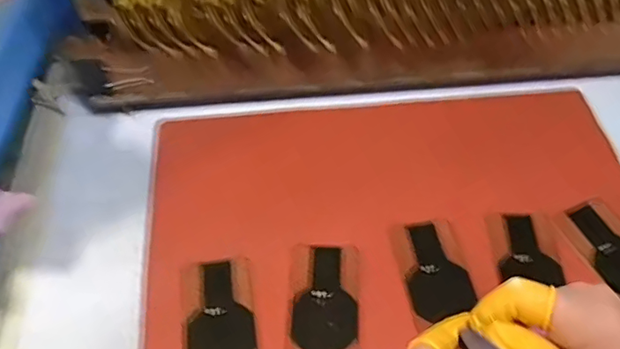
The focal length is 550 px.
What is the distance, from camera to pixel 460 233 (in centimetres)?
41.4

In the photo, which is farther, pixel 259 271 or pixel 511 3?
pixel 511 3

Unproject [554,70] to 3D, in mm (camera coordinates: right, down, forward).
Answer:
(229, -96, 510)

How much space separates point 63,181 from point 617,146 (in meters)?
0.479

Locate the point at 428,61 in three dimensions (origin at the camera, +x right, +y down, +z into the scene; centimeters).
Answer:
(10.5, -9.9, 48.5)

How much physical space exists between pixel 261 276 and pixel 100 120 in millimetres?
220

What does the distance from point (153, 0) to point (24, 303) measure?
0.833 ft

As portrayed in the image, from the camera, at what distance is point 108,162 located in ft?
1.548

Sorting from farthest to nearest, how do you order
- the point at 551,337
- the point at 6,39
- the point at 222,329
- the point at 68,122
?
the point at 68,122, the point at 6,39, the point at 222,329, the point at 551,337

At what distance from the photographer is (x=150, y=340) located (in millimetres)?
374

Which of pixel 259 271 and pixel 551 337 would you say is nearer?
pixel 551 337

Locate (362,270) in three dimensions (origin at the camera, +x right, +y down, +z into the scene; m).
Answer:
(0.039, 0.069, 0.398)

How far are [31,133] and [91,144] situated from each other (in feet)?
0.196

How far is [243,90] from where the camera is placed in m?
0.500

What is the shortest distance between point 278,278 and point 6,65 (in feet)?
0.922

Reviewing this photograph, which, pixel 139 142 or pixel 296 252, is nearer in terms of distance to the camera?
pixel 296 252

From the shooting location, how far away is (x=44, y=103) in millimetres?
515

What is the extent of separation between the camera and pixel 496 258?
39.9 cm

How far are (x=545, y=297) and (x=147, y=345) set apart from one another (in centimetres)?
25.6

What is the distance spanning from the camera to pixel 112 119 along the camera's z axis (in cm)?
50.0

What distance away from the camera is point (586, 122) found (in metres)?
0.486

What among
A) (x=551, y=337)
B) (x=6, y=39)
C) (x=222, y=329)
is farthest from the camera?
(x=6, y=39)

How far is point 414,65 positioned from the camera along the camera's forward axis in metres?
0.489
